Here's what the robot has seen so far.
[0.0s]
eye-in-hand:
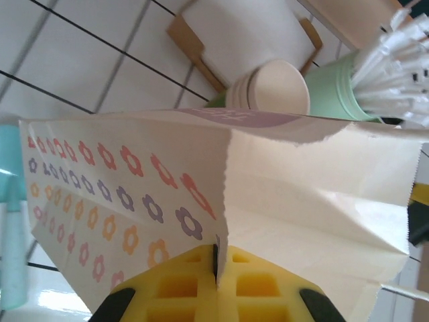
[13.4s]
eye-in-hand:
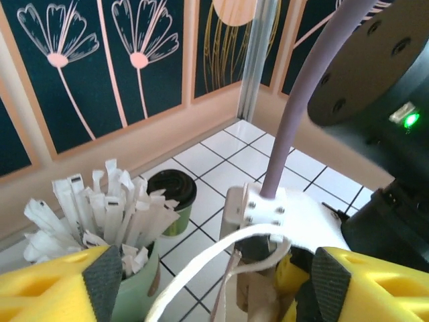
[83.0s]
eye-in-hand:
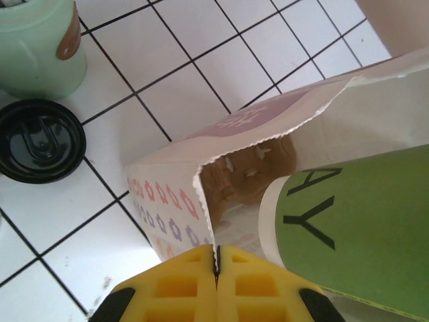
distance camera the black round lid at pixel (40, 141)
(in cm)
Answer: Roughly 28.8cm
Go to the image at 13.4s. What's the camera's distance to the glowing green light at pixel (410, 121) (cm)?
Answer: Roughly 9.0cm
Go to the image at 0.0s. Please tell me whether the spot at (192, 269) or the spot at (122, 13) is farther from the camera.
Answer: The spot at (122, 13)
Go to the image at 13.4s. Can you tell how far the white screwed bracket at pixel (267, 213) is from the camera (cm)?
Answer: Roughly 13.5cm
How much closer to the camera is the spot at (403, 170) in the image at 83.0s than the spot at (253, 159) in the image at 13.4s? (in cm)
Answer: 60.7cm
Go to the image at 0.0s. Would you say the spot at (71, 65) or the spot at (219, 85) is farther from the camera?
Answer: The spot at (219, 85)
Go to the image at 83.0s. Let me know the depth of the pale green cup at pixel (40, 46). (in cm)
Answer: Roughly 22.2cm
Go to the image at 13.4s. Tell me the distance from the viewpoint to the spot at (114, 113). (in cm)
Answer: Roughly 53.2cm
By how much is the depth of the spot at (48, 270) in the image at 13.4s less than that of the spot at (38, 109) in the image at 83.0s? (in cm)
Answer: 21.3cm
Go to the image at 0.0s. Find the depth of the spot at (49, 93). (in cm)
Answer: Roughly 33.3cm
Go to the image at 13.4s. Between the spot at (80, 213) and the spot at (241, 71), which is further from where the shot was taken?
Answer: The spot at (241, 71)
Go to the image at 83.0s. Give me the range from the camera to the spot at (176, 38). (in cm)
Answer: Roughly 38.7cm
